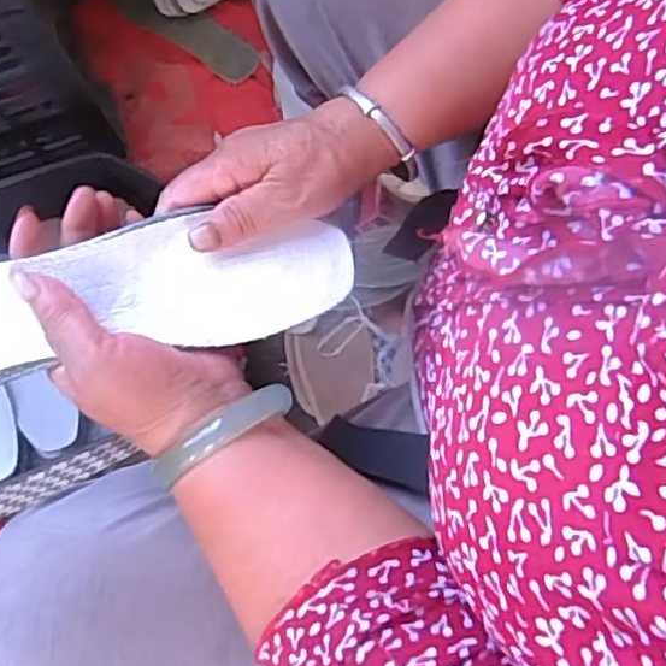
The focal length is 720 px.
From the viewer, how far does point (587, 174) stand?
216mm

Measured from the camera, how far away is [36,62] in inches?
23.91

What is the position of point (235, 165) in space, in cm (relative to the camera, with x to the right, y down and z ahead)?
(-4.9, -8.6, 35.2)

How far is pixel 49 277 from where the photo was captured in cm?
34.7

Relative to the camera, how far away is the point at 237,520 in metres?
0.34

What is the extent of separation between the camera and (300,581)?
32.4 cm

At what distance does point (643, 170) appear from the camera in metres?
0.21

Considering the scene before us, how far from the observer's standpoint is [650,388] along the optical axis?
0.21 meters

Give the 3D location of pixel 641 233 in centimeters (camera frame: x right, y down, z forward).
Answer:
(9.0, -3.1, 20.8)

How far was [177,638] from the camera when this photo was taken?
1.141 feet

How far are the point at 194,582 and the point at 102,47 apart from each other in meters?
0.73

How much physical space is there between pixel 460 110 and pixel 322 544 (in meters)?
0.22

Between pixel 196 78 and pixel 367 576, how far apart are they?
2.322ft

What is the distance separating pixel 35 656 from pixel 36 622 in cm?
1.3

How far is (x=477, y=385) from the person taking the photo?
26.4 cm

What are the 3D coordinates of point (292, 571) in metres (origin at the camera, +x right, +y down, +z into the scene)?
(-0.017, 0.096, 0.325)
